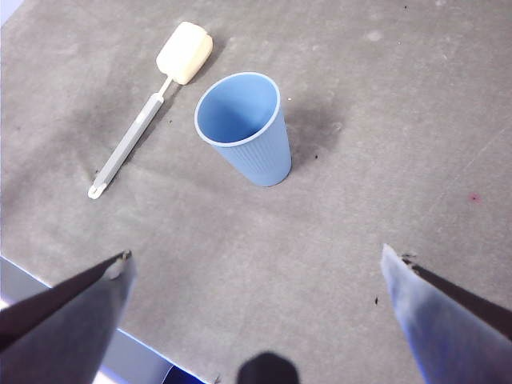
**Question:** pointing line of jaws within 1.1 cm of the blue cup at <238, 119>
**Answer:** no

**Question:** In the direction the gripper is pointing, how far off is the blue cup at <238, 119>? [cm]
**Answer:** 27.1 cm

